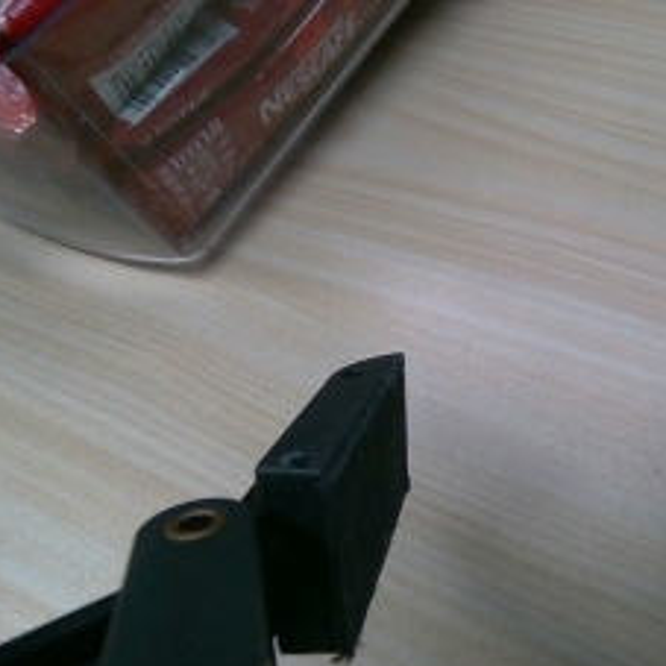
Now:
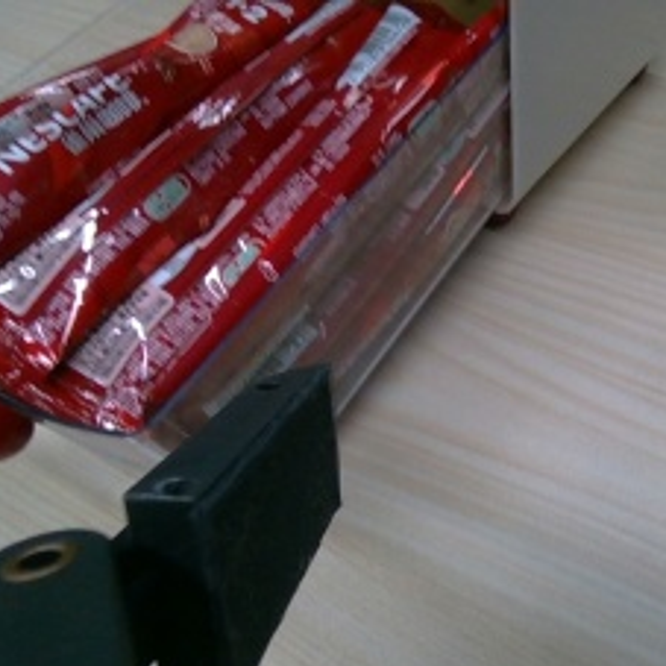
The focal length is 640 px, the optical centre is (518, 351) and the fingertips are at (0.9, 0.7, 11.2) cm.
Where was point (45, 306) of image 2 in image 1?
out of view
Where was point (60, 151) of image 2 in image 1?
out of view
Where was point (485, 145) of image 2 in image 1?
out of view
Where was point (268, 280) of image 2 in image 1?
out of view
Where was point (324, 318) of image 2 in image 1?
[241, 13]
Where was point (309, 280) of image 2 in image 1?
out of view
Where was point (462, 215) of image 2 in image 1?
out of view
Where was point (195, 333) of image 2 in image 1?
out of view
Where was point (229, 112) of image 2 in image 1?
out of view
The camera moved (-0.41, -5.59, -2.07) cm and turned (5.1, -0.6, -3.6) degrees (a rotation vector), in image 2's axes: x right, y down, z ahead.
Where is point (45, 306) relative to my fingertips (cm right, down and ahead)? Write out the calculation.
Match in image 1: out of view, so can't triangulate
Depth ≈ 14.0 cm
Right of the camera ≈ -10.5 cm
Down from the camera ≈ -1.0 cm
Offset = (right, down, depth) - fingertips = (-10.5, -1.0, 14.0) - (0.9, 0.7, 11.2) = (-11.4, -1.7, 2.8) cm
Between the fingers? no
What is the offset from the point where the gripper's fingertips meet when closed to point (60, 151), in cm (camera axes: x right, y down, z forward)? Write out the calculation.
Match in image 1: out of view, so can't triangulate
Depth ≈ 16.3 cm
Right of the camera ≈ -11.8 cm
Down from the camera ≈ -5.2 cm
Offset = (right, down, depth) - fingertips = (-11.8, -5.2, 16.3) - (0.9, 0.7, 11.2) = (-12.7, -5.9, 5.1) cm
Between the fingers? no
